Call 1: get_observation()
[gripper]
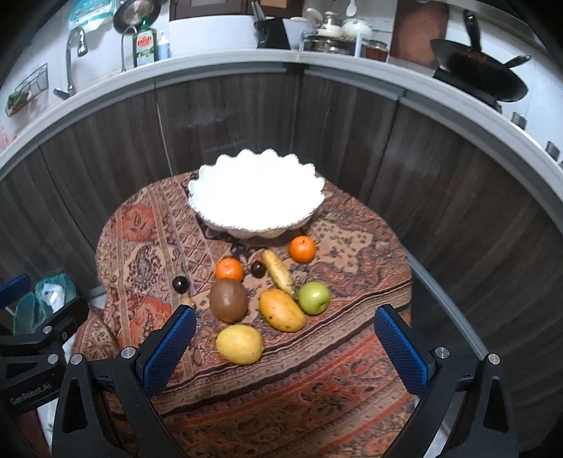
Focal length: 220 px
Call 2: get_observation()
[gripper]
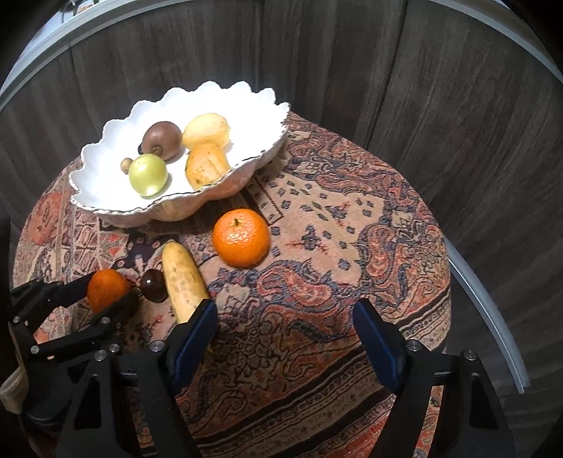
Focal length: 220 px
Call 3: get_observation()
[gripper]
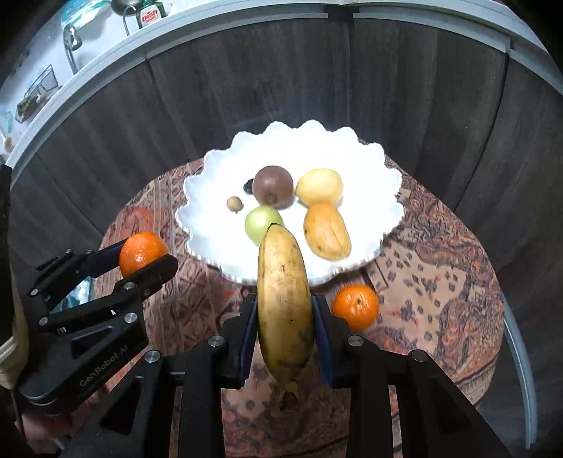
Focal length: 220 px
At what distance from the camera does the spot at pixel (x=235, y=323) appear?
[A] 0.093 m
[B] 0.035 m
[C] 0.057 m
[A]
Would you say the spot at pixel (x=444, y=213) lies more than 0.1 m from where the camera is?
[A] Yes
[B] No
[A]
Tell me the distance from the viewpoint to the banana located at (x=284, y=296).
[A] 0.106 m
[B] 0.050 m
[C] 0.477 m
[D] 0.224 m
[A]
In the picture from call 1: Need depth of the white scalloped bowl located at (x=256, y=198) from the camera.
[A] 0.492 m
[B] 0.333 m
[A]
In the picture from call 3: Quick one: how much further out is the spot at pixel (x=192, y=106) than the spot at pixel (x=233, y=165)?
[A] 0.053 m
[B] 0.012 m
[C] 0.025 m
[A]
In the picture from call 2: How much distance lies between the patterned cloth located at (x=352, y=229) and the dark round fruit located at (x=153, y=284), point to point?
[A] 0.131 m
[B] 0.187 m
[B]
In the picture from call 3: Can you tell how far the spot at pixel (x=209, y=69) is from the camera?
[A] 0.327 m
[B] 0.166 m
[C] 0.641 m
[A]
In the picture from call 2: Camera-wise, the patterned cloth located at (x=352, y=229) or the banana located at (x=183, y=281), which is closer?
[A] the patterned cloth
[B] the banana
[B]
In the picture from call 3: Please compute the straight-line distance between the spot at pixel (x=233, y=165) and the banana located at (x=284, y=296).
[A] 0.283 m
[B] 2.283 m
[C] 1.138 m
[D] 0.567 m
[A]
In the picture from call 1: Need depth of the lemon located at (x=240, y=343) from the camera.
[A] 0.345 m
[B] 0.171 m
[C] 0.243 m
[C]
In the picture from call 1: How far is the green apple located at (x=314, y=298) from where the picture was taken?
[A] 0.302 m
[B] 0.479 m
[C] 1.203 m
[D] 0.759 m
[A]
